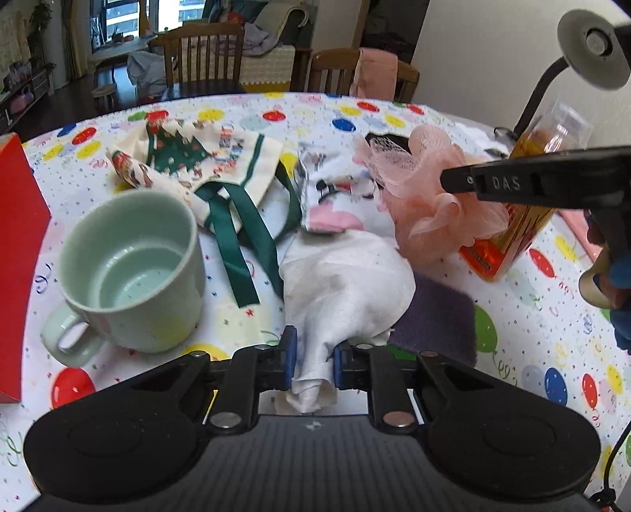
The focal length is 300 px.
Is it point (536, 248) or point (230, 424) that's farther from the camera?
Point (536, 248).
How much greater is the camera distance to point (145, 271) than to point (74, 270)? No need to be exact.
6 centimetres.
Which has the lower depth value, point (503, 256) or point (239, 299)?
Point (239, 299).
Compute the depth of point (541, 372) in camera coordinates. No need to be exact.
20 centimetres.
